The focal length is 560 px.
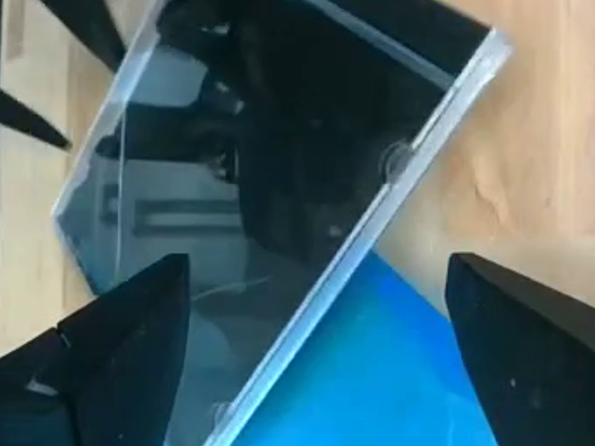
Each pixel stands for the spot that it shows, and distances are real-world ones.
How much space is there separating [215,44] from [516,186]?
0.326 ft

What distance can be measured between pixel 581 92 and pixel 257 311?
9.6cm

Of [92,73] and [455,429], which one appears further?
[92,73]

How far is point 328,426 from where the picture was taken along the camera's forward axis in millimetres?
158

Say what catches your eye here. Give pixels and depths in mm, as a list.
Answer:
- grey insert (264, 172): 158 mm
- blue case (366, 382): 151 mm

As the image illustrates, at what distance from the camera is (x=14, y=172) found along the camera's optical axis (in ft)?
0.87

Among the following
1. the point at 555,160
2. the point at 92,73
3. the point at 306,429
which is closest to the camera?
the point at 555,160

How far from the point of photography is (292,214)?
0.15m

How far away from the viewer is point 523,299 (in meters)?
0.09

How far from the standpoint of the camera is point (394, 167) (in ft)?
0.43

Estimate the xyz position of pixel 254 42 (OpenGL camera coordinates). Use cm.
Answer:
(-1.3, 5.3, -16.4)

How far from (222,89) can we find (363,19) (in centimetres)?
5.2

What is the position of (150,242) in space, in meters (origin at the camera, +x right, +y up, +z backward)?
(-0.051, -0.006, -0.193)

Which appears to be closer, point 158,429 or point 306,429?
point 158,429

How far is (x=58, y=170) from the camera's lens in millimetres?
243

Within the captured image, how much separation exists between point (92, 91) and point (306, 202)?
0.426ft

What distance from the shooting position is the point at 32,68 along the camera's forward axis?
0.850ft

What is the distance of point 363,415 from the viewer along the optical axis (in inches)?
5.94
